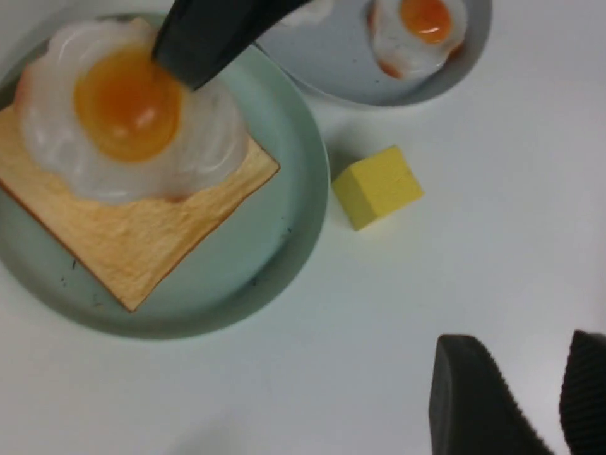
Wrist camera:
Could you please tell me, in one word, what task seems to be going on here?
Cooking

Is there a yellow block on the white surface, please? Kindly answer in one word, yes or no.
Yes

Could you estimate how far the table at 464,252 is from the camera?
~373mm

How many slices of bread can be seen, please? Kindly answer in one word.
One

